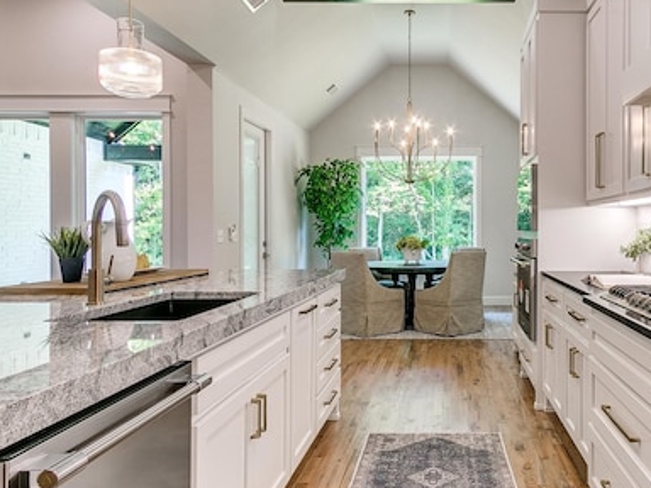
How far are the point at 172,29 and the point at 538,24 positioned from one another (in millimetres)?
2402

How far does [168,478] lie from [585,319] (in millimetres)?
1814

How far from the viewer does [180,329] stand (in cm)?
145

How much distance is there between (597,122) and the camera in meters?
3.15

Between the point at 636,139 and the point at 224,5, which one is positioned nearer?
the point at 636,139

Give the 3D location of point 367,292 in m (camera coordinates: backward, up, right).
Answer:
(-5.95, -0.51, 0.46)

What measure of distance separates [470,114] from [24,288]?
6.69 metres

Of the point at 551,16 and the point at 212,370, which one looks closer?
the point at 212,370

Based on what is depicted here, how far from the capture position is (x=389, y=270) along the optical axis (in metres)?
6.24

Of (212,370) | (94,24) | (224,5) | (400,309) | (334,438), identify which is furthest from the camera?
(400,309)

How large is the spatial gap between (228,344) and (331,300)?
1.67 meters

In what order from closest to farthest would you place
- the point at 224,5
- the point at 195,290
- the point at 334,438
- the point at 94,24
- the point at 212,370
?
the point at 212,370 < the point at 195,290 < the point at 334,438 < the point at 224,5 < the point at 94,24

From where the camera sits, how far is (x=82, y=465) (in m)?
1.00

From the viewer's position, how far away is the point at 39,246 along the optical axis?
5.26m

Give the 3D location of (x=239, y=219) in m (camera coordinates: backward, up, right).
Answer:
(-5.05, 0.22, -0.73)

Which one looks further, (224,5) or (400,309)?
(400,309)

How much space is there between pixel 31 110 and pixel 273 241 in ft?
8.41

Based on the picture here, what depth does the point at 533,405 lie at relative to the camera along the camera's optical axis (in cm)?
360

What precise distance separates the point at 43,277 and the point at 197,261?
1.67 m

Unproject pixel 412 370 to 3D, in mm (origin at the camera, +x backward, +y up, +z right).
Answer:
(-4645, -1053, 744)

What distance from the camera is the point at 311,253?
806cm

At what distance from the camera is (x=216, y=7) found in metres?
3.92

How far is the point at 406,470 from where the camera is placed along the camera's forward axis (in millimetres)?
2758
